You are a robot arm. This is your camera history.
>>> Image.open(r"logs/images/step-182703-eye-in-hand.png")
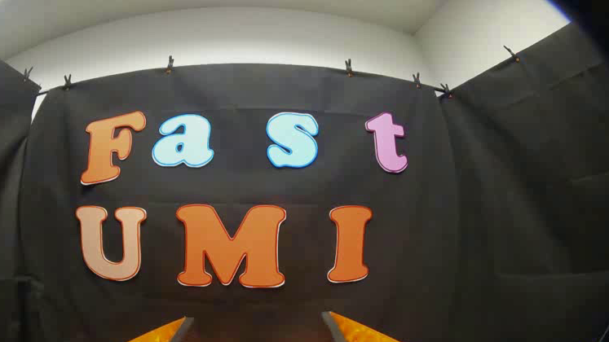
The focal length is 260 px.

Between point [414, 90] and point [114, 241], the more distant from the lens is point [414, 90].
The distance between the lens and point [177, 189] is 83.9 centimetres.
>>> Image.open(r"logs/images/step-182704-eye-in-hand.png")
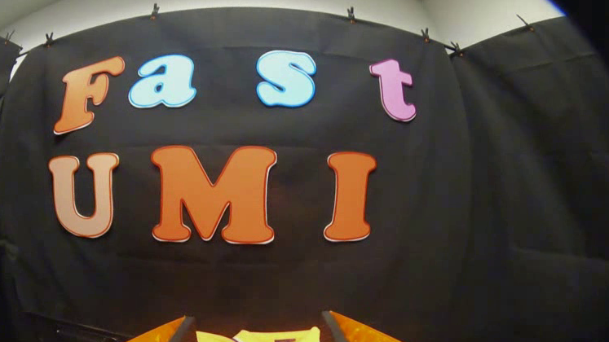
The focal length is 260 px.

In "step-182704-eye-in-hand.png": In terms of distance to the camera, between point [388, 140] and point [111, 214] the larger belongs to point [388, 140].
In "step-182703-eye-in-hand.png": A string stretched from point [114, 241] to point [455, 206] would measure 148.9 centimetres.
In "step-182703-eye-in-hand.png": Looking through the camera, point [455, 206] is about 112.5 centimetres away.
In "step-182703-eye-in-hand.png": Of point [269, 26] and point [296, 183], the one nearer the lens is point [296, 183].
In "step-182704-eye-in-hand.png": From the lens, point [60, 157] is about 61.3 centimetres away.
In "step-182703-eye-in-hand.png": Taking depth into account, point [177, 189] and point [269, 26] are 146.0 centimetres apart.
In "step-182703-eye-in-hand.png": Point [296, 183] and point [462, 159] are 90.6 centimetres apart.
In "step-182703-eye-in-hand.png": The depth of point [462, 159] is 119.3 centimetres.
